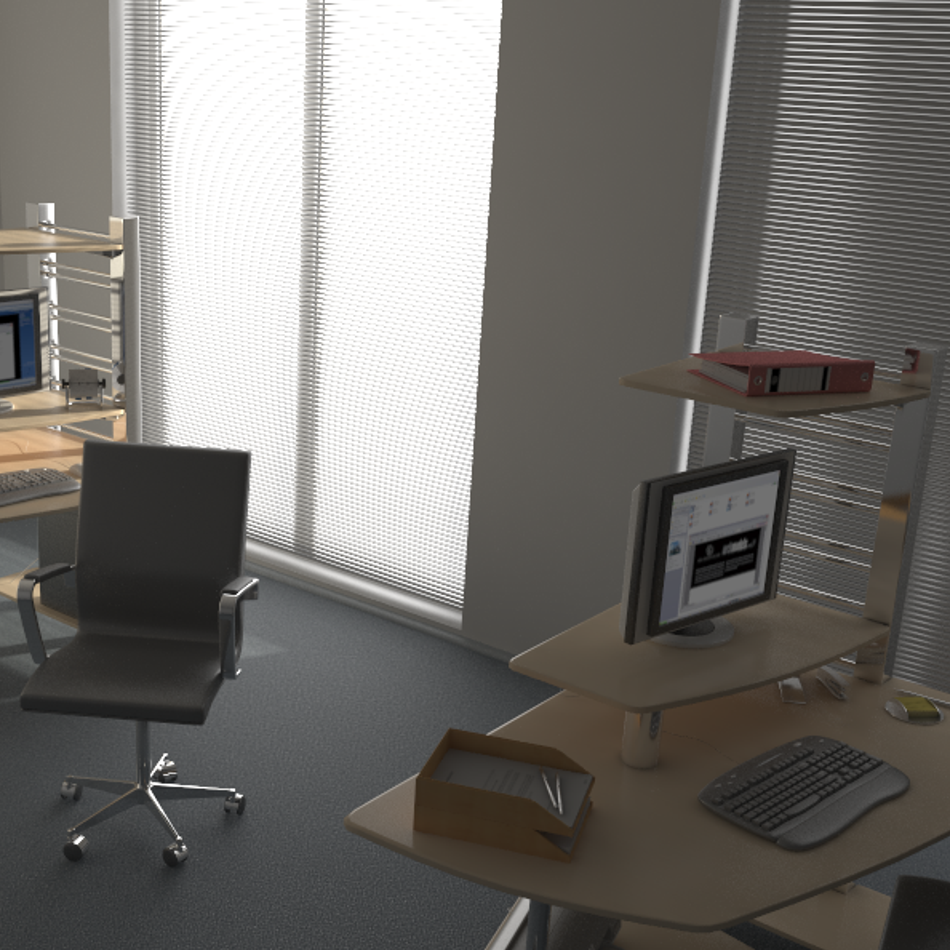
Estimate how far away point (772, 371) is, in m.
3.207
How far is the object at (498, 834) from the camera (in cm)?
278.8
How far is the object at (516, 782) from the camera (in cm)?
277.0
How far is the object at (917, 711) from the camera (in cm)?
333.4
